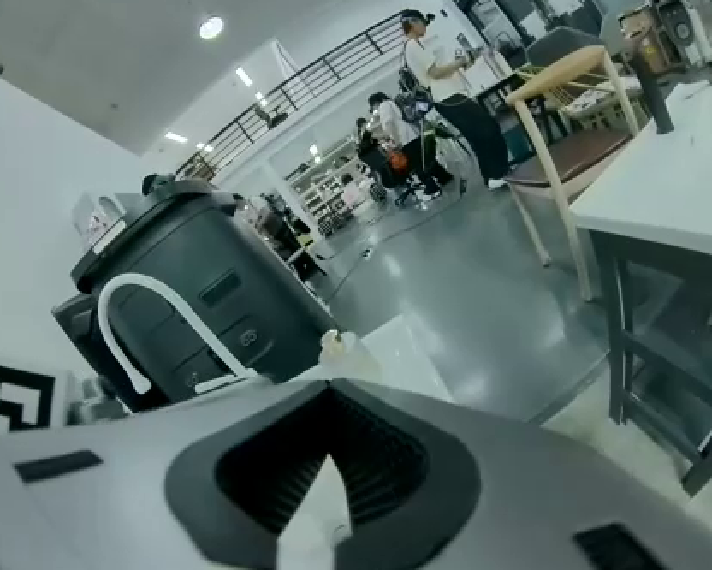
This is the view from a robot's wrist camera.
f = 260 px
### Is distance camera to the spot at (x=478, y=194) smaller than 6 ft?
no

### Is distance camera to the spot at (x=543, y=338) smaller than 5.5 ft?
yes

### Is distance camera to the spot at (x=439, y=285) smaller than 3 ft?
no

